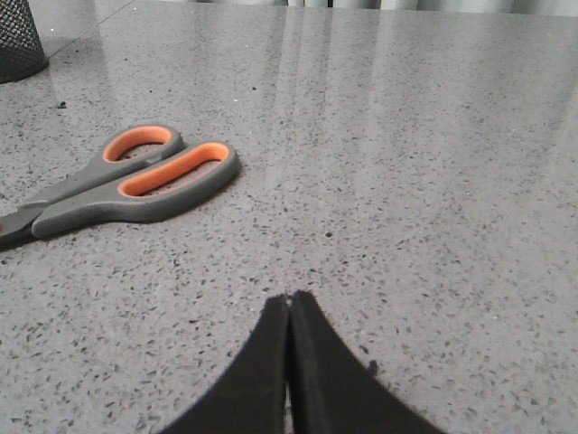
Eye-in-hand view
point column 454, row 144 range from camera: 27.6 centimetres
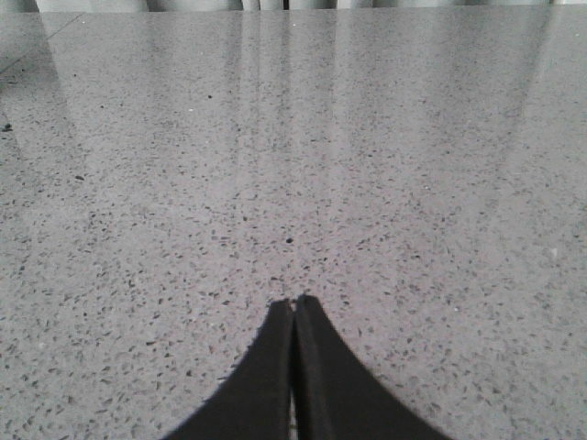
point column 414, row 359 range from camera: 15.4 centimetres
